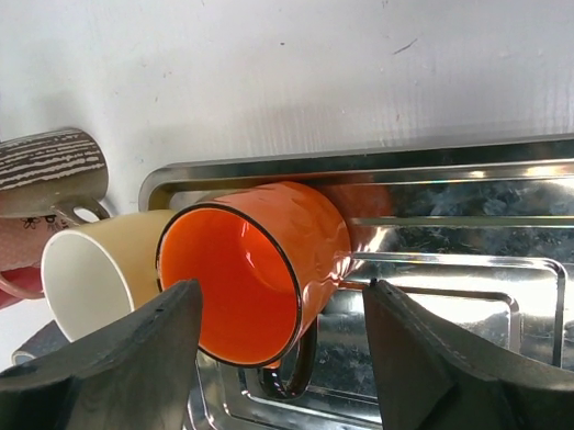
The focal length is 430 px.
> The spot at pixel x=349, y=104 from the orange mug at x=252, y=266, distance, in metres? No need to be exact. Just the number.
0.12
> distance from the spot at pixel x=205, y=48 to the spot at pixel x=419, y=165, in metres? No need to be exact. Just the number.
0.16
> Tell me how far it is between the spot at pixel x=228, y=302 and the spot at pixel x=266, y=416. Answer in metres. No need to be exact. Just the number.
0.14
